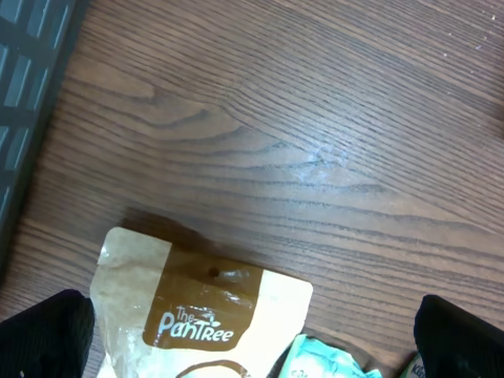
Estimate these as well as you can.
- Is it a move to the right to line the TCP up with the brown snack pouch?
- no
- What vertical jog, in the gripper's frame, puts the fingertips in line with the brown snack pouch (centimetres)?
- down by 10 cm
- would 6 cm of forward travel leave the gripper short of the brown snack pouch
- yes
